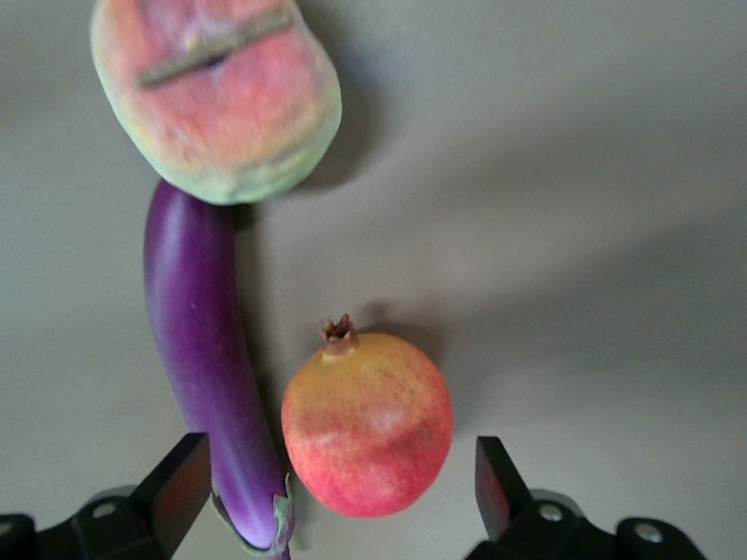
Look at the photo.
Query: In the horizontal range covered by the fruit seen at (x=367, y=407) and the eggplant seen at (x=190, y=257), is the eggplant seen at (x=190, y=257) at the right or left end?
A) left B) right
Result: A
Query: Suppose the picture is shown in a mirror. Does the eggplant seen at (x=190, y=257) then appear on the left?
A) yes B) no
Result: B
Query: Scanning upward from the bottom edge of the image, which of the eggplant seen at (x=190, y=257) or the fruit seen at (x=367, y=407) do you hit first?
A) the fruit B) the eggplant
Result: A
